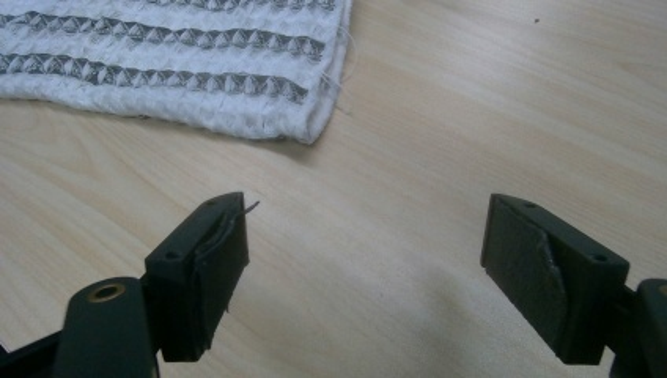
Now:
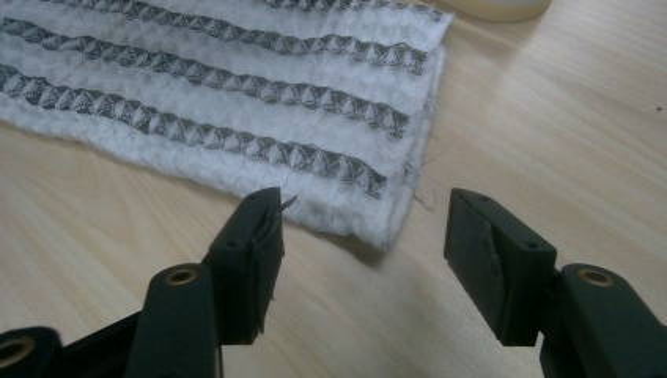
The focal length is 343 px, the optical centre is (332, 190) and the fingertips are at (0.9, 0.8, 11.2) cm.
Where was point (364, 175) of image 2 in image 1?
[288, 89]
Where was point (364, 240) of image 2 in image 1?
[289, 134]
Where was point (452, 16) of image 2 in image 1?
out of view
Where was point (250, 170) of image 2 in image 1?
[190, 97]
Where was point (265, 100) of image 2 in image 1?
[201, 46]
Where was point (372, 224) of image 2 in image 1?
[293, 119]
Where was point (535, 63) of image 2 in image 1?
out of view
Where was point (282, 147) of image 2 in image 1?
[217, 78]
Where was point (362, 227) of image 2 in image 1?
[286, 124]
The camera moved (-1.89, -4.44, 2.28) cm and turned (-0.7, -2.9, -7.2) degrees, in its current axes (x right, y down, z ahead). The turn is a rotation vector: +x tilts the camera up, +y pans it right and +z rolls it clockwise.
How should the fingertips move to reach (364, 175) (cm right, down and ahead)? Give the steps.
In image 1: (288, 89)
Lens distortion: small
With the camera's turn undone = (288, 89) rotated by (0.7, 2.9, 7.2) degrees = (319, 81)
Parallax in y = 81 - 175 = -94 px
Pixels from centre = 81 - 190 = -109 px
Depth = (focal length * move down - pixels from centre * move ahead) / parallax = (343 * (-4.44) - (-109) * 2.28) / (-94) = (-1522.92 - (-248.52)) / (-94) = -1274.4 / (-94) = 13.6 cm
Right of the camera = (x - centre x) * depth / focal length = (364 - 332) * 13.6 / 343 = 1.3 cm
Down from the camera = (y - centre y) * depth / focal length = (175 - 190) * 13.6 / 343 = -0.6 cm
Offset = (right, down, depth) - fingertips = (1.3, -0.6, 13.6) - (0.9, 0.8, 11.2) = (0.4, -1.4, 2.4) cm
Between the fingers? no
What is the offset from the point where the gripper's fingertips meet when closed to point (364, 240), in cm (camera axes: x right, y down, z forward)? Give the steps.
In image 1: (289, 134)
Lens distortion: small
With the camera's turn undone = (289, 134) rotated by (0.7, 2.9, 7.2) degrees = (314, 126)
Parallax in y = 126 - 240 = -114 px
Pixels from centre = 126 - 190 = -64 px
Depth = (focal length * move down - pixels from centre * move ahead) / parallax = (343 * (-4.44) - (-64) * 2.28) / (-114) = (-1522.92 - (-145.92)) / (-114) = -1377 / (-114) = 12.1 cm
Right of the camera = (x - centre x) * depth / focal length = (364 - 332) * 12.1 / 343 = 1.1 cm
Down from the camera = (y - centre y) * depth / focal length = (240 - 190) * 12.1 / 343 = 1.8 cm
Offset = (right, down, depth) - fingertips = (1.1, 1.8, 12.1) - (0.9, 0.8, 11.2) = (0.2, 1.0, 0.9) cm
Between the fingers? maybe
